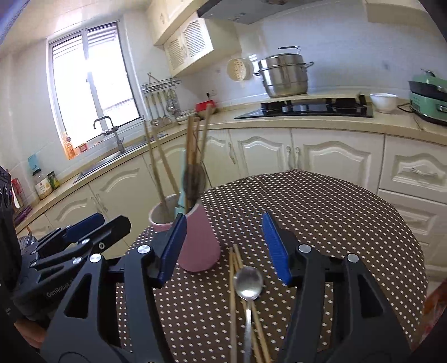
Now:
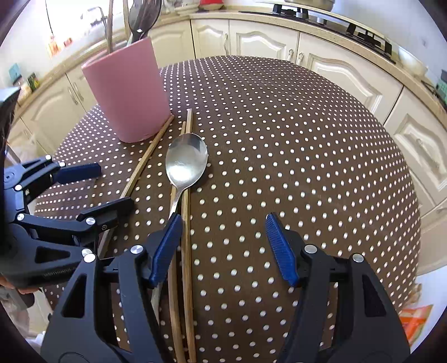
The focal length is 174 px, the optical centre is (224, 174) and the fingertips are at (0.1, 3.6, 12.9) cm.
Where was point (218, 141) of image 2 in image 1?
[262, 263]
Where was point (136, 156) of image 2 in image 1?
[205, 281]
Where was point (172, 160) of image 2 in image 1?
[240, 286]
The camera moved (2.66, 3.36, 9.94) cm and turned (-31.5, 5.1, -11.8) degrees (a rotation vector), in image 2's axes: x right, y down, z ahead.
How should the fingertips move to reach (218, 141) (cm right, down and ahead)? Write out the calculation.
In image 1: (262, 263)
Lens distortion: too large to triangulate
Depth by eye ≈ 17.8 cm
Right of the camera = (x − centre x) × depth / focal length = (218 − 224) × 17.8 / 174 = -0.6 cm
Down from the camera = (y − centre y) × depth / focal length = (141 − 174) × 17.8 / 174 = -3.4 cm
Offset = (right, down, depth) − fingertips = (-0.6, -3.4, 17.8) − (0.1, 3.6, 12.9) = (-0.7, -7.0, 4.9) cm
Would the fingertips close on that exact spot? no
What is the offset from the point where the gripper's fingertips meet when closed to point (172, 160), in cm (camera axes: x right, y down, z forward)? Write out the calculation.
In image 1: (240, 286)
Lens distortion: large, but it mostly cancels out here
Without the rotation = (240, 286) rotated by (31.5, -5.1, 11.8) degrees = (212, 178)
Disparity in x = 212 − 172 = 40 px
Pixels from centre = 212 − 224 = -12 px
Depth = (focal length × move right − pixels from centre × move ahead) / disparity = (174 × 2.66 − (-12) × 9.94) / 40 = (462.84 − (-119.28)) / 40 = 582.12 / 40 = 14.6 cm
Right of the camera ≈ -4.6 cm
Down from the camera ≈ -1.2 cm
Offset = (right, down, depth) − fingertips = (-4.6, -1.2, 14.6) − (0.1, 3.6, 12.9) = (-4.7, -4.8, 1.7) cm
Would the fingertips close on that exact spot? no
